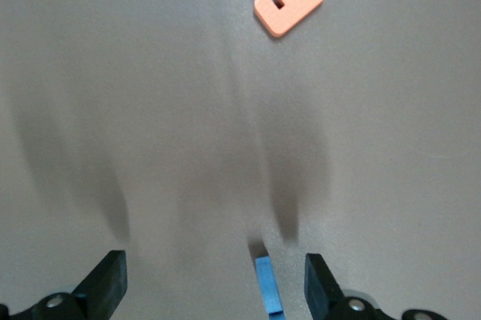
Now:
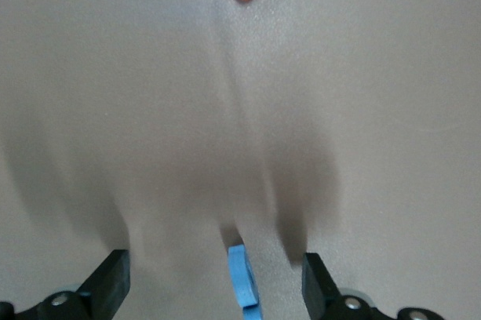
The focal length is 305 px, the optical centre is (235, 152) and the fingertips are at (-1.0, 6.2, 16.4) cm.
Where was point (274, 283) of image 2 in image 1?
[295, 292]
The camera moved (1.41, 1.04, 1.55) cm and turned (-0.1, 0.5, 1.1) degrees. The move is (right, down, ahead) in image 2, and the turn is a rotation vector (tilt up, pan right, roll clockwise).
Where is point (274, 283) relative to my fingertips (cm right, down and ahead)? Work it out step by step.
Match in image 1: (295, 292)
Lens distortion: small
Without the rotation = (295, 292) rotated by (0.1, -0.5, -1.1) degrees = (295, 290)
Parallax in x = 295 - 274 = 21 px
Pixels from centre = 295 - 235 = 60 px
Depth = (focal length · move right - pixels from centre · move ahead) / parallax = (305 · 1.41 - 60 · 1.55) / 21 = (430.05 - 93) / 21 = 337.05 / 21 = 16.1 cm
Right of the camera = (x - centre x) · depth / focal length = (274 - 235) · 16.1 / 305 = 2.1 cm
Down from the camera = (y - centre y) · depth / focal length = (283 - 152) · 16.1 / 305 = 6.9 cm
Offset = (right, down, depth) - fingertips = (2.1, 6.9, 16.1) - (-1.0, 6.2, 16.4) = (3.1, 0.7, -0.3) cm
Between the fingers? maybe
